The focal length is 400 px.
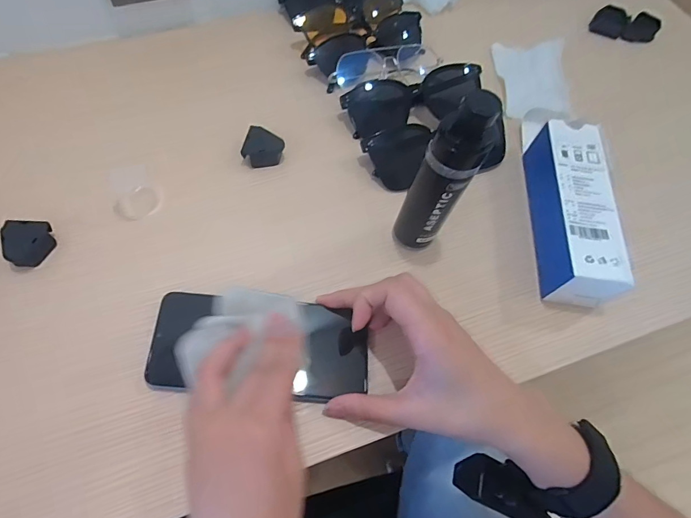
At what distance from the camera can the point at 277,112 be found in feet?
1.41

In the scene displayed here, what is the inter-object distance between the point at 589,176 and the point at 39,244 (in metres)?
0.46

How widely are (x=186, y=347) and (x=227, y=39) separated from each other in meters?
0.38

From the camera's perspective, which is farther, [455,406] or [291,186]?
[291,186]

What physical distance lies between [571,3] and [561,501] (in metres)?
0.55

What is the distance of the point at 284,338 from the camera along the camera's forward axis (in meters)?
0.28

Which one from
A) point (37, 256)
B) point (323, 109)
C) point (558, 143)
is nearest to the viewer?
point (37, 256)

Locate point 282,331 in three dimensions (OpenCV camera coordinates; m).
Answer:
(-0.048, 0.054, 0.286)

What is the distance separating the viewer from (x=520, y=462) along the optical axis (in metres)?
0.27

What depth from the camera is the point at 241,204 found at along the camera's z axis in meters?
0.41

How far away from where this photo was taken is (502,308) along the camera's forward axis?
1.133 ft

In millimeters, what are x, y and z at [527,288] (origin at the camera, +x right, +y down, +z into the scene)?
(152, 26, 356)

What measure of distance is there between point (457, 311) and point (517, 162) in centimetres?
17.3

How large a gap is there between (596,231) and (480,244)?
0.274 feet

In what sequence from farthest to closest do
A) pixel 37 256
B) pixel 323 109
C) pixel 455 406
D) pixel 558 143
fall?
1. pixel 323 109
2. pixel 558 143
3. pixel 37 256
4. pixel 455 406

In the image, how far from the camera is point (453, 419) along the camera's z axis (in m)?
0.26

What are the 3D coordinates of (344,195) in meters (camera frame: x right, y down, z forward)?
(-0.003, -0.063, 0.406)

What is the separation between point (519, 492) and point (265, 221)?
1.055ft

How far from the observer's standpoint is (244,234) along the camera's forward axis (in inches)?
16.28

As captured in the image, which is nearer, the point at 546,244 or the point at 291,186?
the point at 546,244

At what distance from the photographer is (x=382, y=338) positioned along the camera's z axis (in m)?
0.31

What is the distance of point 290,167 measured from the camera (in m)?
0.41

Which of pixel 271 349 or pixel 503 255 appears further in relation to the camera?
pixel 503 255
